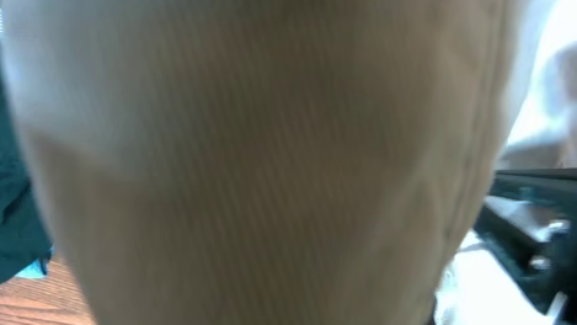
<question>Depth estimate for the spot at column 208, row 316, please. Report lengths in millimeters.</question>
<answer>Roughly 55 mm.</answer>
<question>how far away is the spot at column 3, row 314 from the camera in this shot
Report lengths in millimeters.</question>
<answer>Roughly 383 mm.</answer>
<question>Determine whether the spot at column 576, row 144 is positioned at a distance of less than 180 mm from the camera. (Y/N)</question>
<answer>N.</answer>
